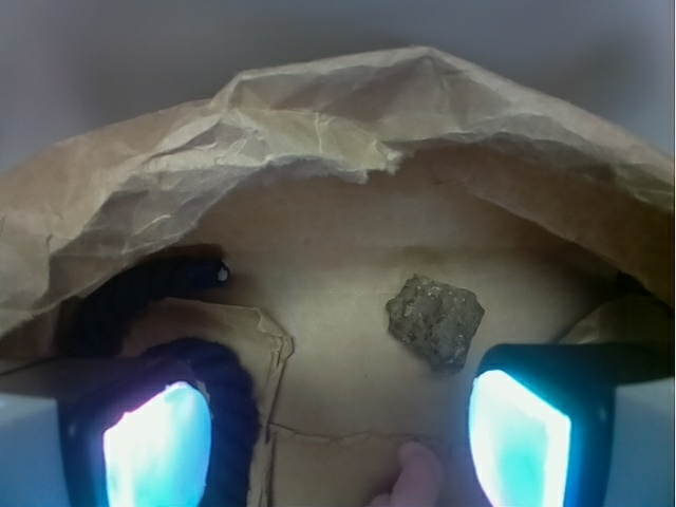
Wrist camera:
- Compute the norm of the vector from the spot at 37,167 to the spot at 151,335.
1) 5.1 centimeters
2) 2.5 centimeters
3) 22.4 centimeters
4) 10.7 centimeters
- 4)
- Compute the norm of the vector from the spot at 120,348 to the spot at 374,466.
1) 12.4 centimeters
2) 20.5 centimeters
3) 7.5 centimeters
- 1)
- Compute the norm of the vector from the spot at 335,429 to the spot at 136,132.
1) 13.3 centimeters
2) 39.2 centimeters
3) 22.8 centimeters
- 1)
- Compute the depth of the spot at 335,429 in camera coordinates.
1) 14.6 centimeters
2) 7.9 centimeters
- 1)
